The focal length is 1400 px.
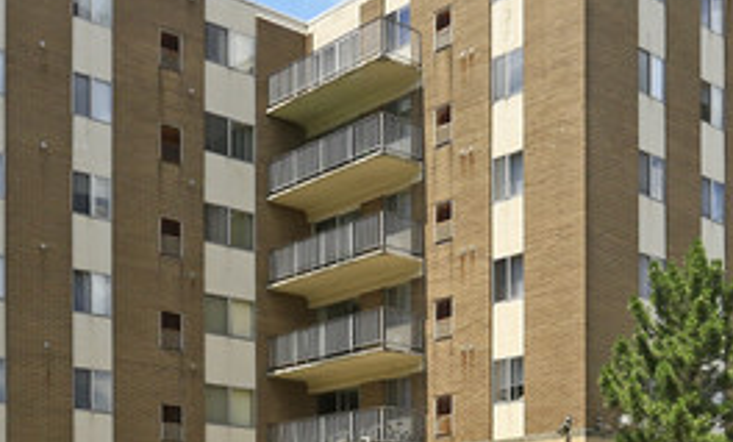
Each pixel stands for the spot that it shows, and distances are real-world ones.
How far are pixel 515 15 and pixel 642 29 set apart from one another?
3579mm

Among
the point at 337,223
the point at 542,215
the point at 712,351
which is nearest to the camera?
the point at 712,351

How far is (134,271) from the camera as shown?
132 ft

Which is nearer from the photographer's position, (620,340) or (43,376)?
(620,340)

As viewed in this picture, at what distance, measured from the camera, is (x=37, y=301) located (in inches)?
1501

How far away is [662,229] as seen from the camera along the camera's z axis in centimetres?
3867

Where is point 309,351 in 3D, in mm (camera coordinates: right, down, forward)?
(-1706, 3930, 41986)

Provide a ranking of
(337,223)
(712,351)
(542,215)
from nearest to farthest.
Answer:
(712,351) < (542,215) < (337,223)

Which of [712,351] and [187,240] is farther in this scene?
[187,240]

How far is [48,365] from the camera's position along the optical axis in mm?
38060

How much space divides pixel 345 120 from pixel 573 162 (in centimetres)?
993

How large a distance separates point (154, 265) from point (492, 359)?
405 inches

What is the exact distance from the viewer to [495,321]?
1502 inches

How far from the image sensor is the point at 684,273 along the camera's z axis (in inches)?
1253

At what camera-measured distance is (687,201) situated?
3970 centimetres

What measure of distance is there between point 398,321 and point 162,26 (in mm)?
11173

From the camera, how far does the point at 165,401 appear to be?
40383 mm

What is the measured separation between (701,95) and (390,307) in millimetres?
11056

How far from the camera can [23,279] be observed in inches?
1495

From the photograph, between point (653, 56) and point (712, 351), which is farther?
point (653, 56)

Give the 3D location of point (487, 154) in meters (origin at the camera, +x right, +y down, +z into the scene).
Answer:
(3.38, -1.85, 39.15)

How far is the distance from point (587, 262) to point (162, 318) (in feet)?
41.9

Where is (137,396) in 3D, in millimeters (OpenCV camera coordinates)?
(-6505, 4984, 39810)
